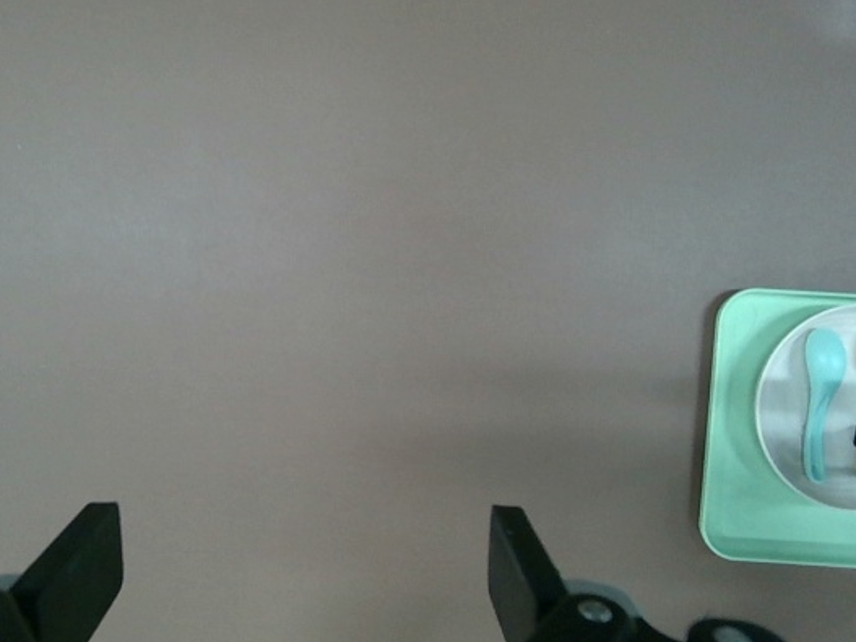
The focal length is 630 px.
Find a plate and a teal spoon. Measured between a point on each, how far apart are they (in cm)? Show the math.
Plate: at (782, 400), depth ≈ 60.7 cm
Teal spoon: at (824, 350), depth ≈ 59.8 cm
Offset across the image ≈ 6.0 cm
Depth offset = 60.7 - 59.8 = 0.9 cm
Total distance = sqrt(offset across the image^2 + depth offset^2) = sqrt(6.0^2 + 0.9^2) = 6.1 cm
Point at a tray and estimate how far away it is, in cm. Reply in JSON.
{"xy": [756, 520], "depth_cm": 61.8}
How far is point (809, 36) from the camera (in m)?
0.608
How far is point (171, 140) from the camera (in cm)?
62.1
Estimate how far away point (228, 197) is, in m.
0.621
